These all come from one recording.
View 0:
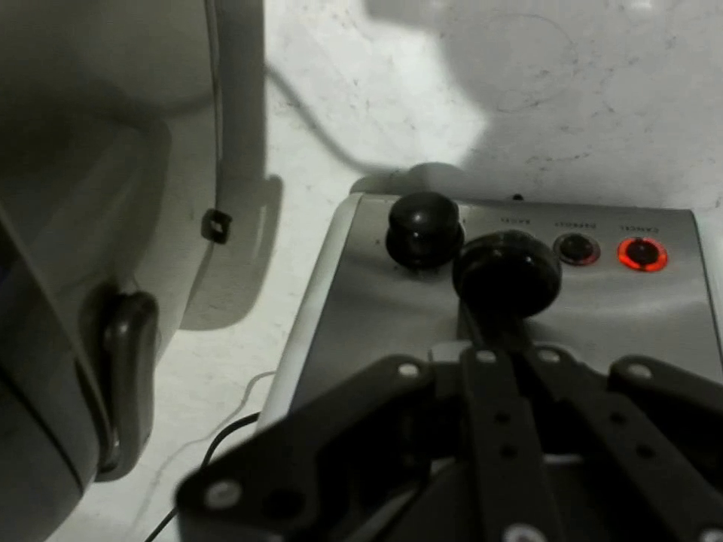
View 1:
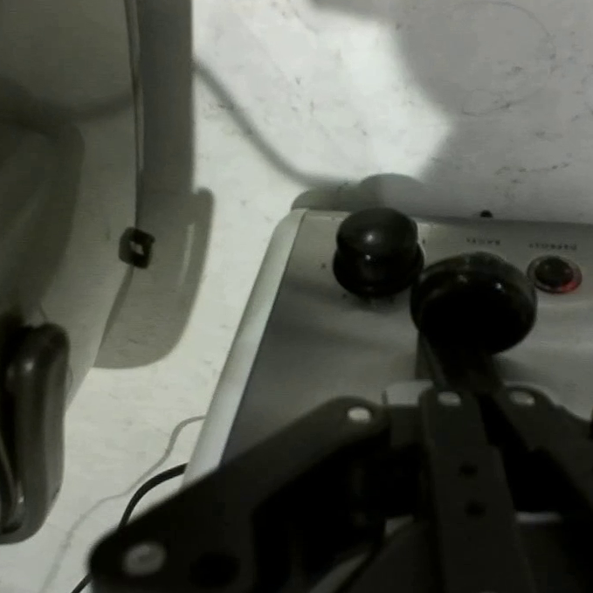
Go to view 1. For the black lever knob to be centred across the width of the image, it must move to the left.
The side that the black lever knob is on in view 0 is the right.
